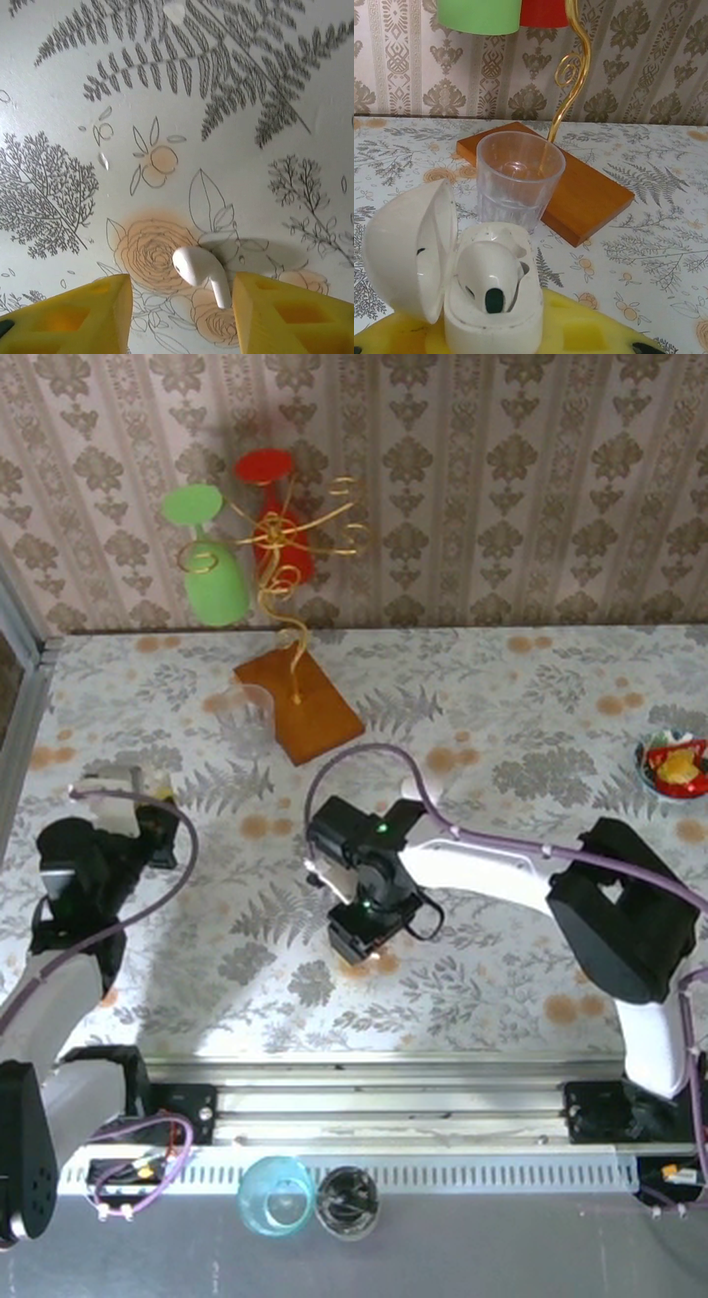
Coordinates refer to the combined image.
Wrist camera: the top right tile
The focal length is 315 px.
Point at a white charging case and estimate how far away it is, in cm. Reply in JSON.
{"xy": [492, 327], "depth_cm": 5.5}
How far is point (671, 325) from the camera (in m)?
0.279
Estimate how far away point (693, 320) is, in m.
0.286
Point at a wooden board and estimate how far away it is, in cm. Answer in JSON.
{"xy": [588, 189], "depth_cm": 38.7}
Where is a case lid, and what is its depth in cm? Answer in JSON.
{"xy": [411, 250], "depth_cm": 5.6}
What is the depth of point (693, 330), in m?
0.278
